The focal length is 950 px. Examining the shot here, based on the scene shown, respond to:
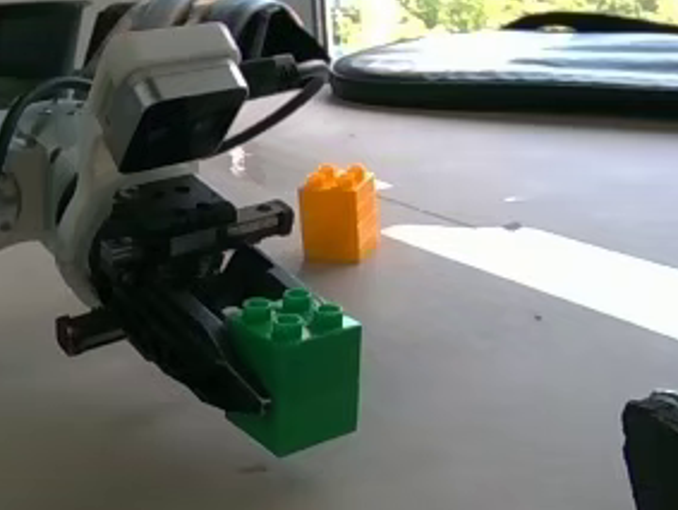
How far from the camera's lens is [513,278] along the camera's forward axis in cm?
43.0

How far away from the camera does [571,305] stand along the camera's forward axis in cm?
40.1

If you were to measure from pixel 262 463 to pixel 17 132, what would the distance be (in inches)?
6.66

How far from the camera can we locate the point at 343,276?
44.4 cm

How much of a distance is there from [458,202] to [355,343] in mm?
251

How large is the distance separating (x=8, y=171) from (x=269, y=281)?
11.6cm

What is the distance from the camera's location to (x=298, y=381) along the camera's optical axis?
0.959ft

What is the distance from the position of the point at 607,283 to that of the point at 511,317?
5.2 centimetres

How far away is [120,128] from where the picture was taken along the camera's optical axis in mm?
313

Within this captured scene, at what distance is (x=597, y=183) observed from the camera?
1.800 ft

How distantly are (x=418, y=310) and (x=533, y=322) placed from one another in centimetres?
4.6

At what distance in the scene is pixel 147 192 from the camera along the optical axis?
1.104 ft

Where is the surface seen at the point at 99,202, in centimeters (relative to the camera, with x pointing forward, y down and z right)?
(33.1, -1.9, -8.5)

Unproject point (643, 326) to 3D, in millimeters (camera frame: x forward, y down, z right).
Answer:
(379, 28, 115)

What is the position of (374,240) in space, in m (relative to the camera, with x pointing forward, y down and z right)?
(0.480, -0.007, 0.017)

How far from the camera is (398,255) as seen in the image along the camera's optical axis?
0.464 metres

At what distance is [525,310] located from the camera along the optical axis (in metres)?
0.398

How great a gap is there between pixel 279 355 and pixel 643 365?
140 mm
